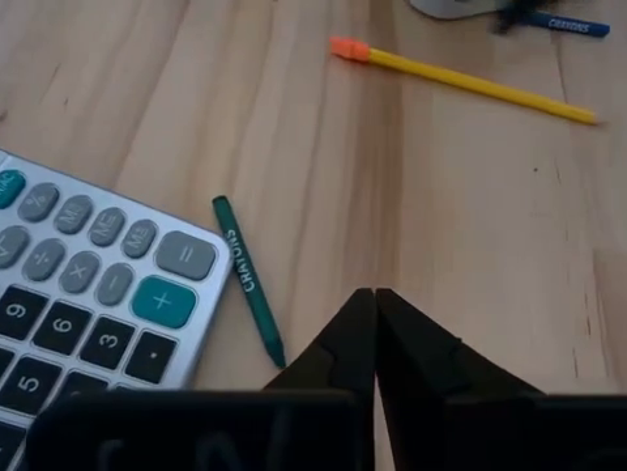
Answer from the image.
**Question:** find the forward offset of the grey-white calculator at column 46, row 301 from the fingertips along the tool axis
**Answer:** roughly 0.046 metres

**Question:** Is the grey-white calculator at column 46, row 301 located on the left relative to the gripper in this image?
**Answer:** yes

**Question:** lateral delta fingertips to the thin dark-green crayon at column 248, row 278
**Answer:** left by 0.053 metres

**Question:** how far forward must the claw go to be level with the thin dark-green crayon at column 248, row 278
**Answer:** roughly 0.078 metres

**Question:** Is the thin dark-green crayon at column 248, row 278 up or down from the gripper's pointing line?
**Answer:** down

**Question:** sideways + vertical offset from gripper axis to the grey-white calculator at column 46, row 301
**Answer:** left by 0.124 metres / down by 0.022 metres

